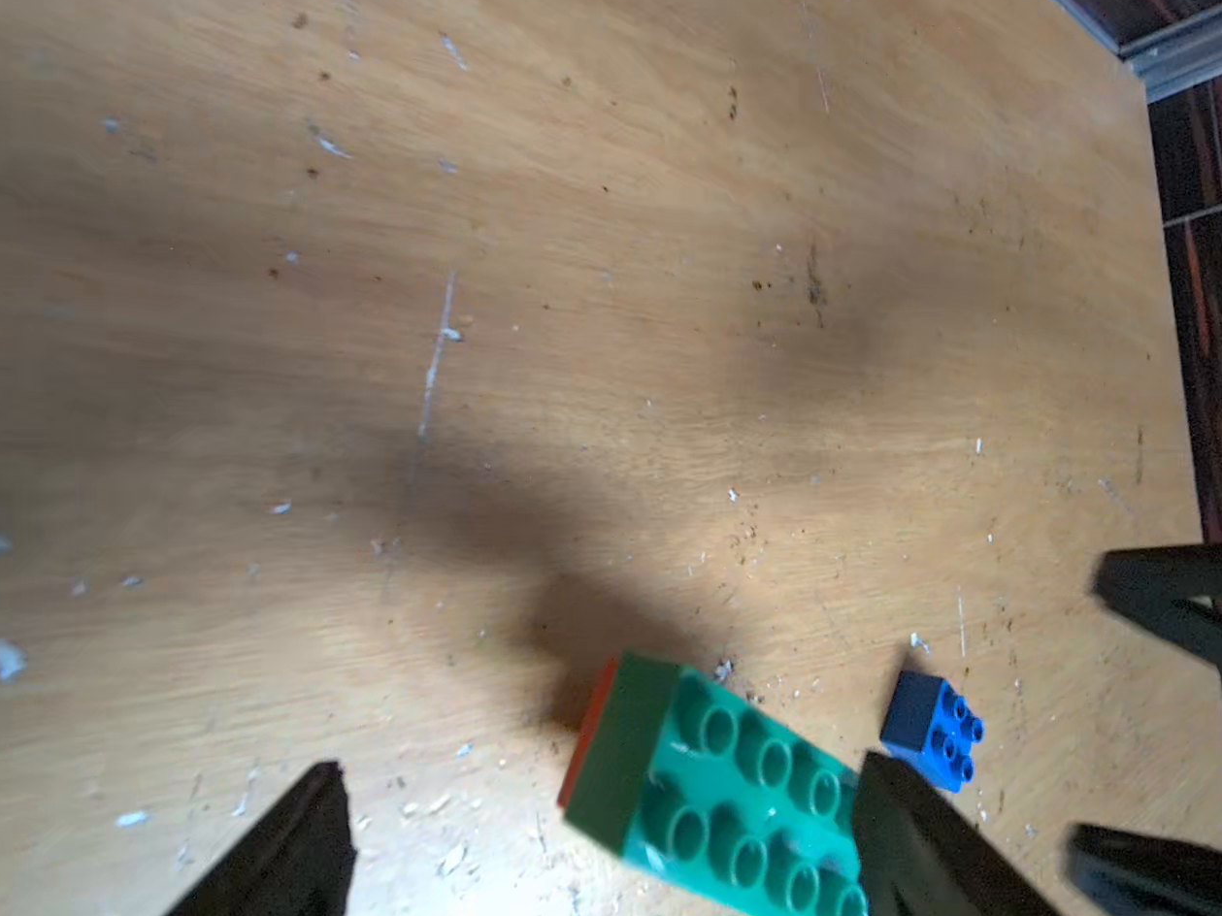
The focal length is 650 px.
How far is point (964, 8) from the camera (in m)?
0.407
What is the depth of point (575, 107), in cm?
21.8
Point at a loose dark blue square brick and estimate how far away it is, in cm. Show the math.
Pixel: (935, 735)
Edge pixels: (886, 717), (976, 744)
Apparent span = √((976 − 886)² + (744 − 717)²) = 94 px
Real span ≈ 4.0 cm
Depth = focal length × real span / apparent span = 650 × 4.0 / 94 = 27.7 cm
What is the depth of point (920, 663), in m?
0.300
